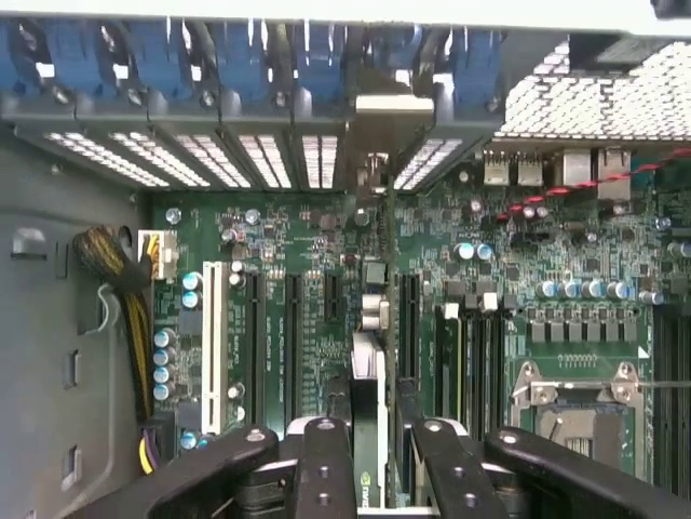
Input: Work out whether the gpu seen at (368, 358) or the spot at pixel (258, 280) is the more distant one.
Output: The spot at pixel (258, 280).
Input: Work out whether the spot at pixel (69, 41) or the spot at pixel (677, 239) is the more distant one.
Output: The spot at pixel (677, 239).
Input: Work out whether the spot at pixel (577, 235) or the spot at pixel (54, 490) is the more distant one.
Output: The spot at pixel (577, 235).
